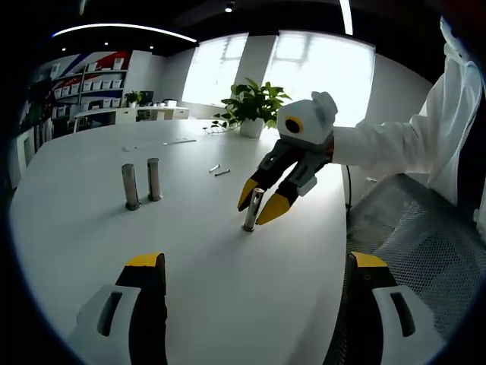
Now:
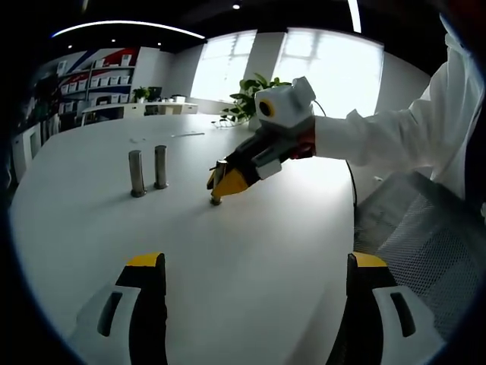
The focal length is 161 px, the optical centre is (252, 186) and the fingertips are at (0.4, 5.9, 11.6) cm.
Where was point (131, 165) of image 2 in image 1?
[125, 179]
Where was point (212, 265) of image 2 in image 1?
[210, 274]
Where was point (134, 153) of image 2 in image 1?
[127, 167]
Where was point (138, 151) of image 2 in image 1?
[131, 165]
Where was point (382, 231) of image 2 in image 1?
[375, 231]
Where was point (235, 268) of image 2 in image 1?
[233, 277]
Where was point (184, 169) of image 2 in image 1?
[177, 178]
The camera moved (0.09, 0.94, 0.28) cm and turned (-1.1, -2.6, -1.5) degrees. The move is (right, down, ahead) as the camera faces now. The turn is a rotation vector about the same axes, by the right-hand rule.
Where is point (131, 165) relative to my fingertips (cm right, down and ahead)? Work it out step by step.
Same point in image 1: (125, 179)
Lens distortion: too large to triangulate
Depth ≈ 17.1 cm
Right of the camera ≈ -16.3 cm
Down from the camera ≈ -2.8 cm
Offset = (right, down, depth) − fingertips = (-16.3, -2.8, 17.1) − (0.4, 5.9, 11.6) = (-16.7, -8.7, 5.5) cm
Between the fingers? no
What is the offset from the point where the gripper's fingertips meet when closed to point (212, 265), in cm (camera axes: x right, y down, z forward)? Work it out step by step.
Same point in image 1: (210, 274)
Lens distortion: too large to triangulate
Depth ≈ 14.1 cm
Right of the camera ≈ -4.0 cm
Down from the camera ≈ 7.8 cm
Offset = (right, down, depth) − fingertips = (-4.0, 7.8, 14.1) − (0.4, 5.9, 11.6) = (-4.4, 1.9, 2.5) cm
Between the fingers? no
